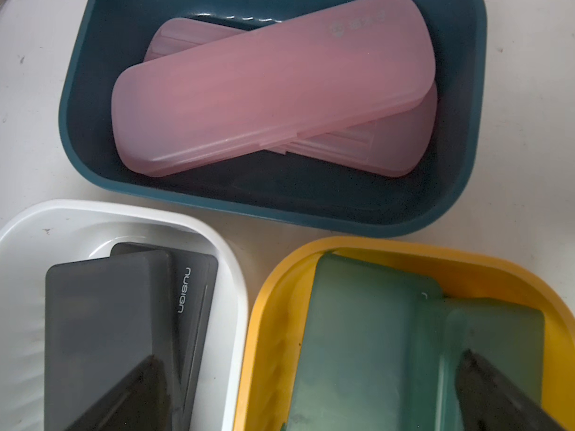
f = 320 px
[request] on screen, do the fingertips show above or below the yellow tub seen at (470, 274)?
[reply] below
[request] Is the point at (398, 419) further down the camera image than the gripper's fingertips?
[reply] yes
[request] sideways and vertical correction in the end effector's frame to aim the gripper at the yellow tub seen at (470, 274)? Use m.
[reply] right: 0.084 metres and down: 0.024 metres
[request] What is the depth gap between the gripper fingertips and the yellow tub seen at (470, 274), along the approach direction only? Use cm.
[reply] about 7.0 centimetres
